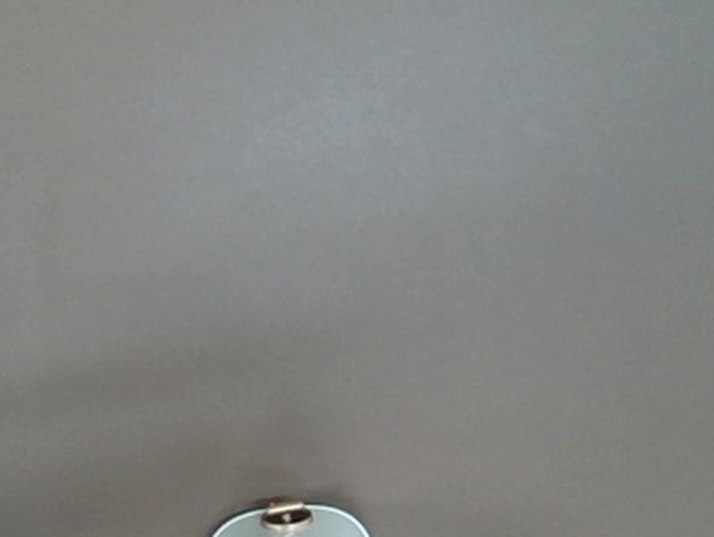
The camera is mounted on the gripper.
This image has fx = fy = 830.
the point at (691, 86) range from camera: 66.0 centimeters
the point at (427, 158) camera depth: 64.0 centimeters
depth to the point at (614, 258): 66.3 centimeters
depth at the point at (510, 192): 64.9 centimeters
